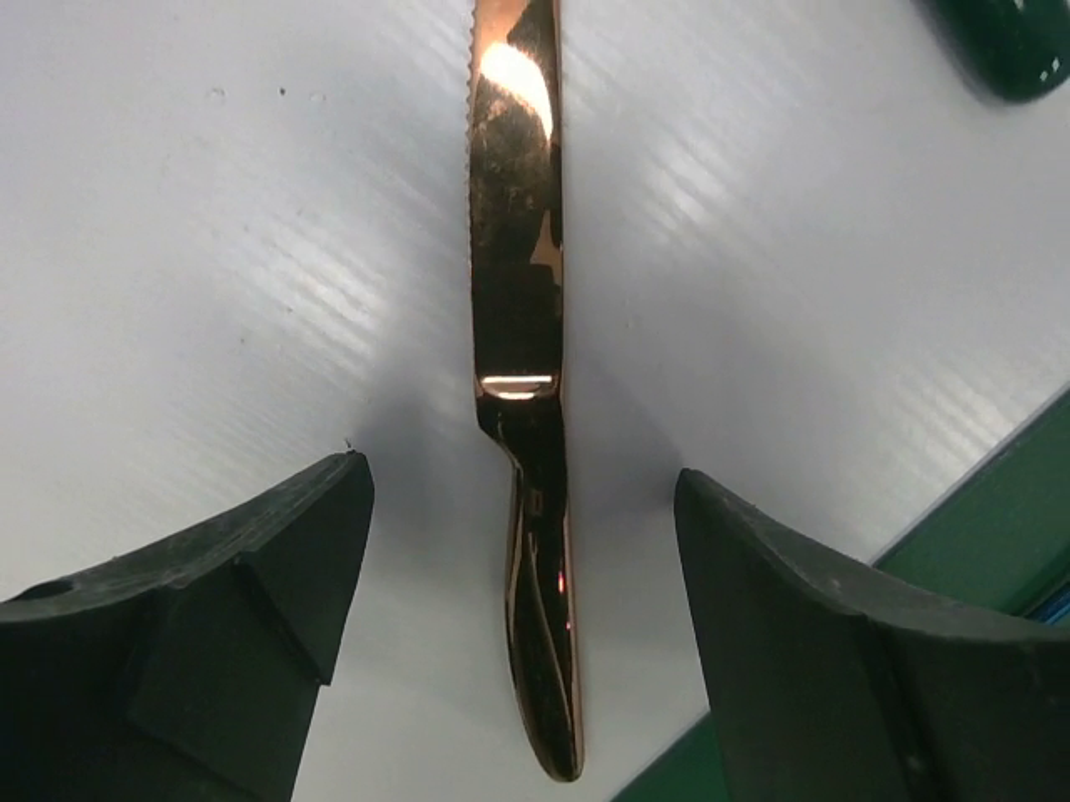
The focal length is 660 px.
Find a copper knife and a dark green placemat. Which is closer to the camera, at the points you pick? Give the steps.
Copper knife: pixel (514, 99), depth ~ 12.3 cm
Dark green placemat: pixel (990, 547), depth ~ 15.1 cm
Depths: 12.3 < 15.1
Answer: copper knife
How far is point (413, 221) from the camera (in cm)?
13.5
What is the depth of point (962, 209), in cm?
12.8
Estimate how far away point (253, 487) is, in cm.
15.7
